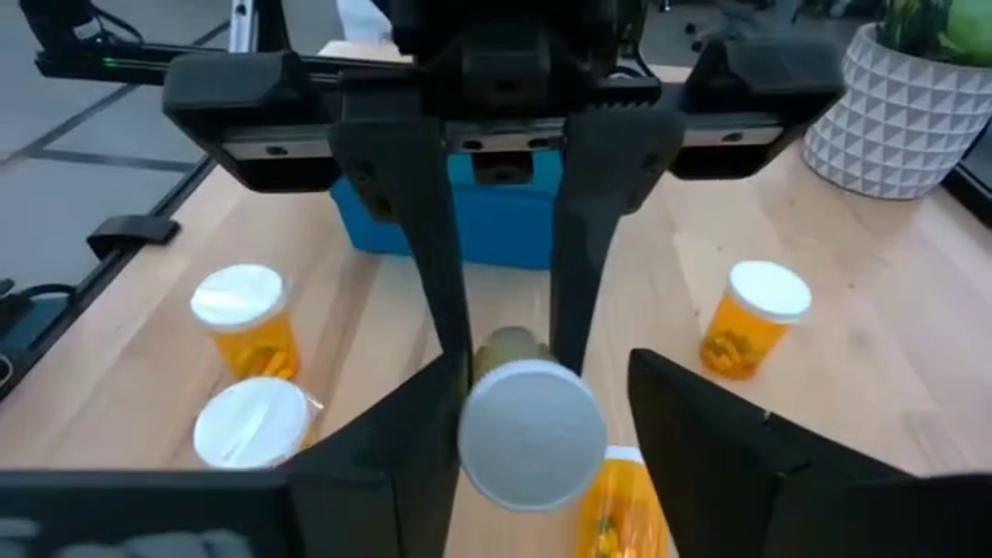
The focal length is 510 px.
The pale round cap at pixel x=769, y=289 lies ahead of the gripper tips, along the gripper axis, by 170 mm.
In this image, the depth of the white cap at pixel x=532, y=428 is roughly 87 mm.
The lateral shift required before the jaws line up with the white cap at pixel x=532, y=428 is 5 mm to the left.
With respect to the gripper tips, the lateral displacement of the pale round cap at pixel x=769, y=289 is 143 mm to the right.
